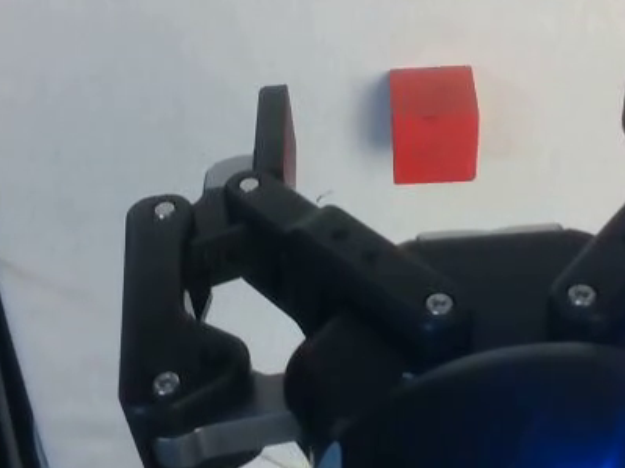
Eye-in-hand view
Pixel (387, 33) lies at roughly 55.2 cm from the camera.
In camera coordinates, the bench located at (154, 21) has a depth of 55.4 cm.
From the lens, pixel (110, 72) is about 57.9 cm away.
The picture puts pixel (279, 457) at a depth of 83.4 cm.
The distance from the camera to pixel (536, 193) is 62.7 cm.
